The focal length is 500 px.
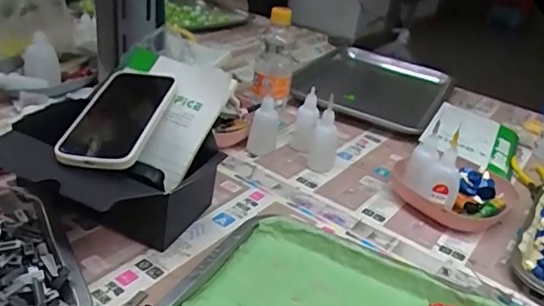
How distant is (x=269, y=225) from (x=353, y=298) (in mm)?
113

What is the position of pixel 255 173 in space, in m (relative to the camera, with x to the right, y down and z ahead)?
(-0.020, 0.026, 0.624)

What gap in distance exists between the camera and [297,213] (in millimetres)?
569

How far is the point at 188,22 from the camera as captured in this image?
958mm

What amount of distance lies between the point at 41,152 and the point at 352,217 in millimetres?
335

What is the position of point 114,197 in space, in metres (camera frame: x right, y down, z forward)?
(-0.137, 0.038, 0.435)

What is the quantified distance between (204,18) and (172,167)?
590 millimetres

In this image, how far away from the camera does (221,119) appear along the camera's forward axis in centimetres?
66.3

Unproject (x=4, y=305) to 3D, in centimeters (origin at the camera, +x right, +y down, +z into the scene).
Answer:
(-19.7, 11.2, 37.0)

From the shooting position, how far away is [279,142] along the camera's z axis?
0.692m

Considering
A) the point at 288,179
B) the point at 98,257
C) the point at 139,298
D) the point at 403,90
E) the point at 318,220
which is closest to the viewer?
the point at 139,298

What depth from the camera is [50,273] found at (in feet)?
1.374

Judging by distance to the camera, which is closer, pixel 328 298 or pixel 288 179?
pixel 328 298

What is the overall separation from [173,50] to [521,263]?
17.63 inches

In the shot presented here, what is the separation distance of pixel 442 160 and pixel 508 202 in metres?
0.109

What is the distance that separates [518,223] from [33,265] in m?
0.522

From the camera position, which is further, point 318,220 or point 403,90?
point 403,90

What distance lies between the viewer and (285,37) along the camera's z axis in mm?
691

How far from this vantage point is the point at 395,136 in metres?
0.771

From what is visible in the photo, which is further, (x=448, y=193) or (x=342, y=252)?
(x=448, y=193)

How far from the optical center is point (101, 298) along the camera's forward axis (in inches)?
16.67

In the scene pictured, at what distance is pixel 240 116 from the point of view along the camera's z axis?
0.695 metres

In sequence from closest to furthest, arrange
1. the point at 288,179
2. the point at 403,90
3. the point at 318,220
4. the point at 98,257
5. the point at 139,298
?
the point at 139,298 < the point at 98,257 < the point at 318,220 < the point at 288,179 < the point at 403,90
